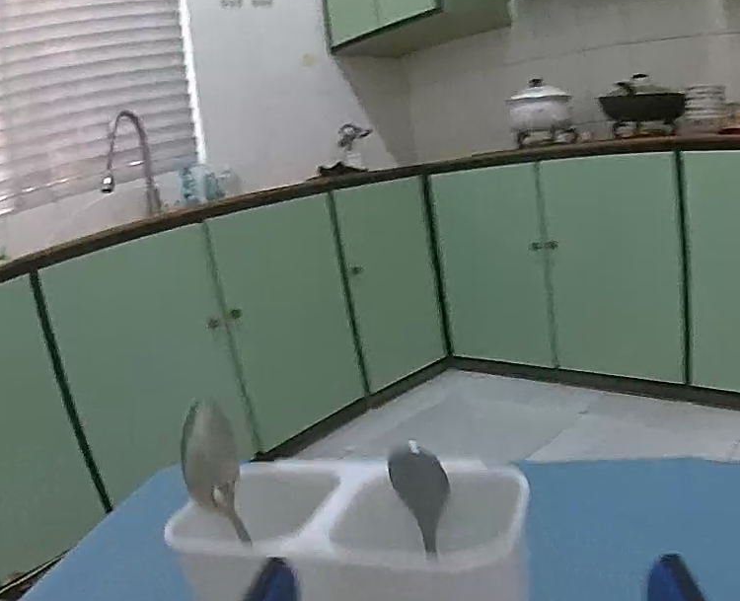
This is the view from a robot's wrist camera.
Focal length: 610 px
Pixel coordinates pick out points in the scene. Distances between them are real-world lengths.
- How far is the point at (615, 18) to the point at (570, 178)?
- 2.7 ft.
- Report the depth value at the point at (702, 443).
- 4.4 ft.
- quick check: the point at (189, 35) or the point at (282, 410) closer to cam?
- The point at (282, 410).
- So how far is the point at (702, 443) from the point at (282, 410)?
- 3.9 ft.
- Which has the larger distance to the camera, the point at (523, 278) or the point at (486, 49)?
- The point at (486, 49).
